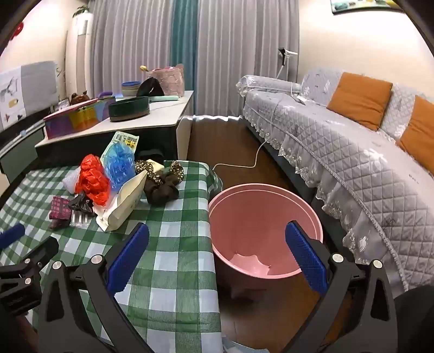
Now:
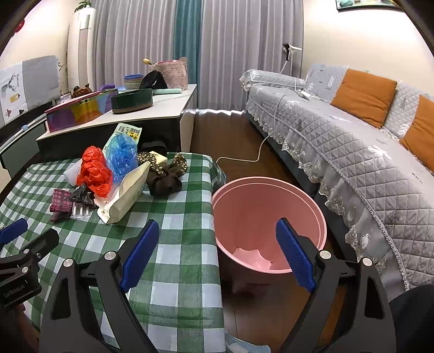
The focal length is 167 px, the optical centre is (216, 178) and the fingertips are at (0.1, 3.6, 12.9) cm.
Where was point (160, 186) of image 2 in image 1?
[157, 194]
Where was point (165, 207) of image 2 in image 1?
[162, 215]
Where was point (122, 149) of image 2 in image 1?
[120, 157]
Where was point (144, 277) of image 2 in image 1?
[143, 283]
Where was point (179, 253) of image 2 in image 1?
[177, 260]
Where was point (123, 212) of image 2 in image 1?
[121, 220]
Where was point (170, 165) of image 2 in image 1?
[167, 173]
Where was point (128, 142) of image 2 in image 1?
[125, 150]
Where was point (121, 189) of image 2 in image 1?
[119, 197]
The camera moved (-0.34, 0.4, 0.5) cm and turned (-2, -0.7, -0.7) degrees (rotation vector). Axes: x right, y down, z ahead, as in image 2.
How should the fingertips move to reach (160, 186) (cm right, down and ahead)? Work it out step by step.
In image 1: (157, 194)
Lens distortion: small
Without the rotation = (157, 194) rotated by (2, 0.7, 0.7) degrees = (159, 187)
Disparity in x = 159 - 160 = -1 px, too small to triangulate
Depth by eye: about 27.6 cm
Right of the camera: about -9.7 cm
Down from the camera: about 1.4 cm
Offset = (right, down, depth) - fingertips = (-9.7, 1.4, 27.6) - (0.1, 3.6, 12.9) = (-9.8, -2.2, 14.7) cm
If I closed now, would that point be between the fingertips? no
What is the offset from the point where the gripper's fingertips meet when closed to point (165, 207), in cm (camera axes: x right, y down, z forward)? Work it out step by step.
In image 1: (162, 215)
Lens distortion: small
Without the rotation = (162, 215) rotated by (2, 0.7, 0.7) degrees = (164, 208)
Disparity in x = 164 - 165 = -1 px, too small to triangulate
Depth by eye: about 26.8 cm
Right of the camera: about -8.7 cm
Down from the camera: about 4.9 cm
Offset = (right, down, depth) - fingertips = (-8.7, 4.9, 26.8) - (0.1, 3.6, 12.9) = (-8.8, 1.3, 13.9) cm
If I closed now, would that point be between the fingertips? no
